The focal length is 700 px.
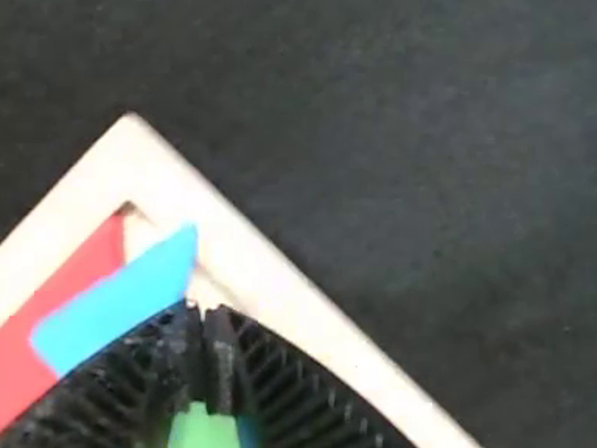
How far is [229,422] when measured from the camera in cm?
13.7

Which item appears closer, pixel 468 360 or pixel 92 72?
pixel 92 72

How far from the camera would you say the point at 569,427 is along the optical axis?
0.157 m

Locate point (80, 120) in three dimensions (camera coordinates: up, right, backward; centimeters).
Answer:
(1.9, -4.0, -12.7)

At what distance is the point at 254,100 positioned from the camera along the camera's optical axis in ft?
0.424

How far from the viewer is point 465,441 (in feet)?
0.487

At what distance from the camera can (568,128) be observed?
138 millimetres

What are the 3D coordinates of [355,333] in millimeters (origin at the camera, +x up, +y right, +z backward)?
(-22, 11, -142)

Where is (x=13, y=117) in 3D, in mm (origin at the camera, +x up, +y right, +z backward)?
(19, -52, -125)

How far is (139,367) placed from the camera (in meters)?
0.107

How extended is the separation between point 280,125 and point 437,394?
67 mm

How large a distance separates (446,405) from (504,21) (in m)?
0.078

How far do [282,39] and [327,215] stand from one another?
34 millimetres

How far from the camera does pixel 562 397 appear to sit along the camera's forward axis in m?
0.155

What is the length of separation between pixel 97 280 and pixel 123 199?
0.016 meters

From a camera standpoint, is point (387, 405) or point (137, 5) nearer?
point (137, 5)

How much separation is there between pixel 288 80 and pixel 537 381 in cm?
8.3

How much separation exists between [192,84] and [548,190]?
7.1cm

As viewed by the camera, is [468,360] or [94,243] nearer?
[94,243]

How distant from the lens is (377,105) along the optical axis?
0.434 feet

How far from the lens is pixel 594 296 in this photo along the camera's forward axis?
0.488ft
